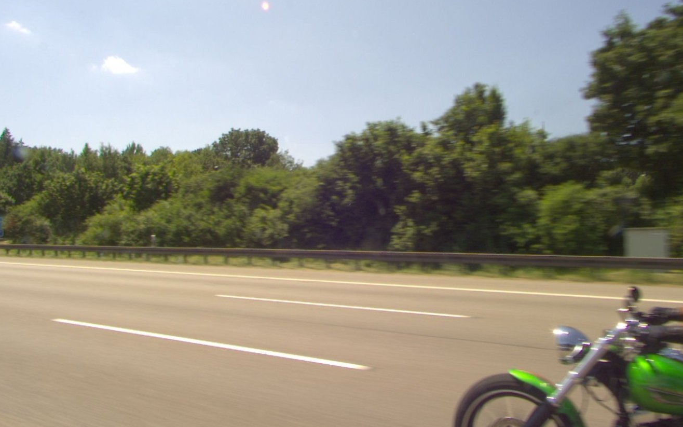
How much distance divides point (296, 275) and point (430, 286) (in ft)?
16.8

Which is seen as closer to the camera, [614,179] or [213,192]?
[614,179]

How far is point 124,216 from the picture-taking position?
114 feet

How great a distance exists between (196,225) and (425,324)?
25612 mm

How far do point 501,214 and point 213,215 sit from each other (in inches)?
699

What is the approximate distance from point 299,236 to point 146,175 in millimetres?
16252

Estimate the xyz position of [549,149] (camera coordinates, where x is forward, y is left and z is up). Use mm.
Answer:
(22524, -9125, 2697)

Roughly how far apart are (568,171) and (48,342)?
807 inches

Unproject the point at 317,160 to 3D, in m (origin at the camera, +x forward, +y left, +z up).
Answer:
(28.51, 1.32, 2.84)

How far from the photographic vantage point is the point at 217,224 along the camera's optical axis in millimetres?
30565

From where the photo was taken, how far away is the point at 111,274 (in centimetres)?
1742

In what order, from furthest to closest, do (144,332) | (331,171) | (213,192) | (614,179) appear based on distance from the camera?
1. (213,192)
2. (331,171)
3. (614,179)
4. (144,332)

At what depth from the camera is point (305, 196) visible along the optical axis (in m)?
27.7

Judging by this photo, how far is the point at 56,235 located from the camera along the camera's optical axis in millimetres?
39033

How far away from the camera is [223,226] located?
30215mm

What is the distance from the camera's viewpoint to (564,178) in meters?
21.7

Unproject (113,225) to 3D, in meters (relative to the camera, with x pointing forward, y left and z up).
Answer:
(35.01, 15.74, -0.82)

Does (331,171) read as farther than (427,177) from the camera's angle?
Yes

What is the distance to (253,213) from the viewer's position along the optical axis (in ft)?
97.8

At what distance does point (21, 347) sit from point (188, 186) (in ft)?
96.6

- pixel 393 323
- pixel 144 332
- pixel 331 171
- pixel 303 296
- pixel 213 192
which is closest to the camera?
pixel 144 332

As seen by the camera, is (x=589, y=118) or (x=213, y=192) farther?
(x=213, y=192)

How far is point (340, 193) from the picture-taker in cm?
2887
